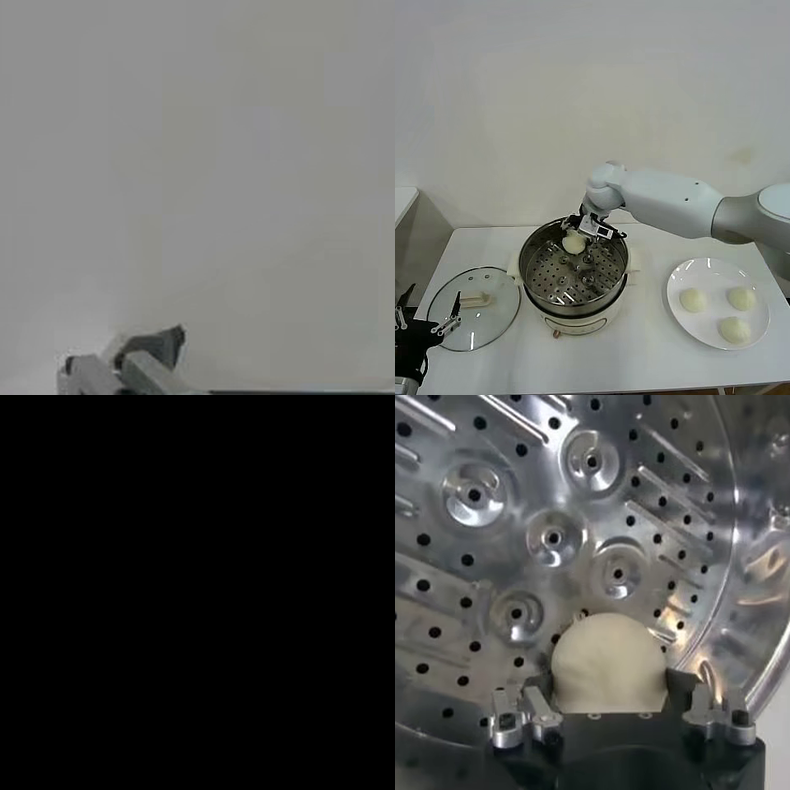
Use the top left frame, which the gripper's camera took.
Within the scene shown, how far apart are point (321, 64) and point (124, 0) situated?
9.47 inches

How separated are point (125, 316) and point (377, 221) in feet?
1.110

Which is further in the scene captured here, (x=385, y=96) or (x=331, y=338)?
(x=331, y=338)

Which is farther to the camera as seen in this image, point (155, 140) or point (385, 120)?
point (155, 140)

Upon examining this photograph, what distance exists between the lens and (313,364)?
69.2cm

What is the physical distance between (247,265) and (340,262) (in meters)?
0.115

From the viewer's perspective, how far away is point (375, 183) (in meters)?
0.643

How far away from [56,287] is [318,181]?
14.10 inches

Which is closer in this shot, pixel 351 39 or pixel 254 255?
pixel 351 39

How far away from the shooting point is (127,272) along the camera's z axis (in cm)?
71.6

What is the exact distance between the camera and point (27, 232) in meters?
0.731

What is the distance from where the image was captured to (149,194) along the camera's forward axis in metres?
0.694

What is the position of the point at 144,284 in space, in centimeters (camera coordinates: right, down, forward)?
(-6.4, 10.9, 71.4)

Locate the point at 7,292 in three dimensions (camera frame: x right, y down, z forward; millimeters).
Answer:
(-240, 122, 749)

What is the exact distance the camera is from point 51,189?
2.350ft

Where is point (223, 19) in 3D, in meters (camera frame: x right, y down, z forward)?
(0.032, -0.205, 0.643)

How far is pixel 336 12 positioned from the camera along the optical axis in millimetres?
618

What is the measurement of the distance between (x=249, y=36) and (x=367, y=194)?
23.2 centimetres

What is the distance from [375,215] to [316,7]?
252 millimetres

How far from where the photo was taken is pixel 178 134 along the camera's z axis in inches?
26.59

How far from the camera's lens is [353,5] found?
2.013ft
